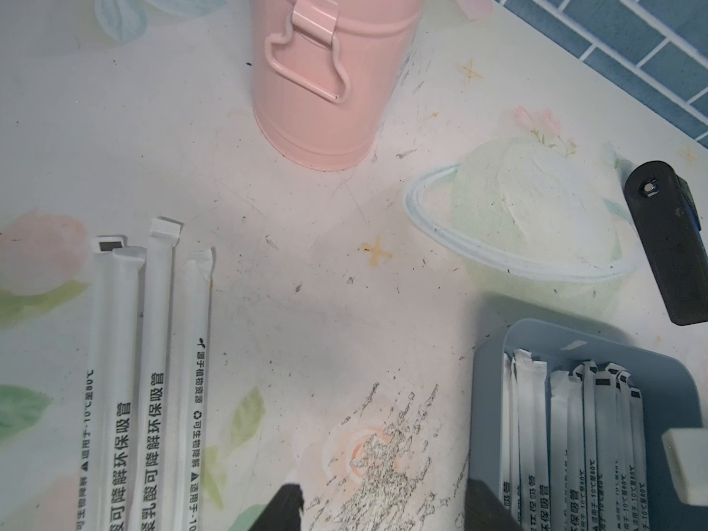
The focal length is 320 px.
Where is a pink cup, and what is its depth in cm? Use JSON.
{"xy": [330, 48], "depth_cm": 15.2}
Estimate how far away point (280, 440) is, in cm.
18.9
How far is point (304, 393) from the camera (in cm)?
19.9
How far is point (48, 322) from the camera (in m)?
0.17
